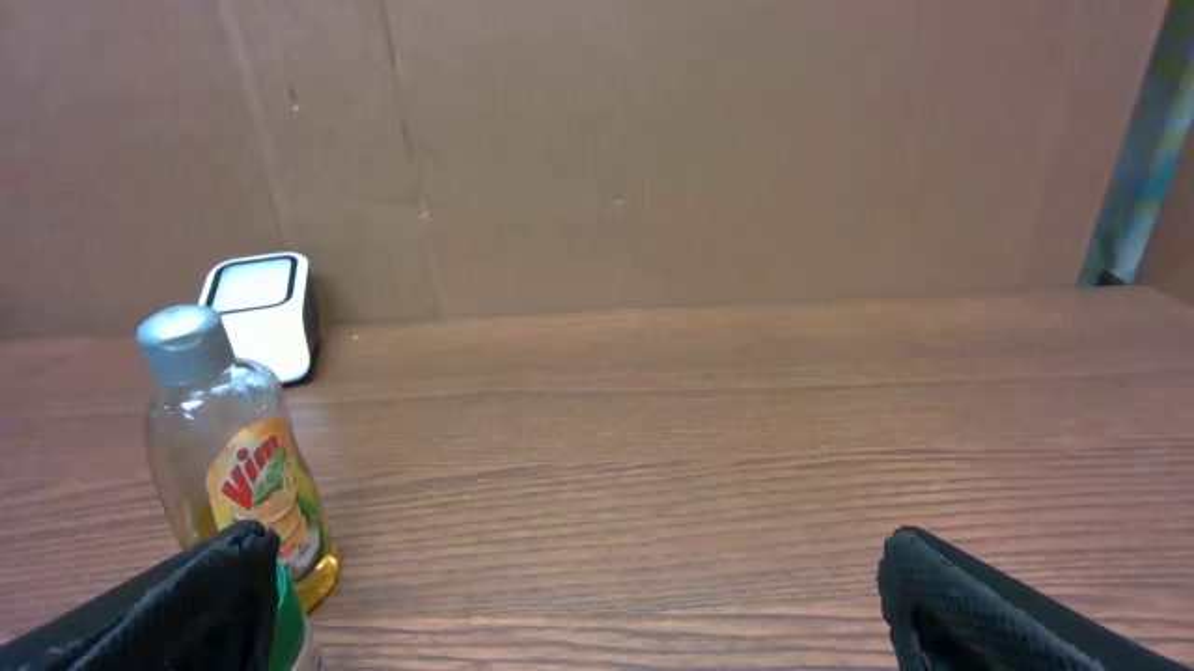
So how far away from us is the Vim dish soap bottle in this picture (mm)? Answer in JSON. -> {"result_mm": 261}
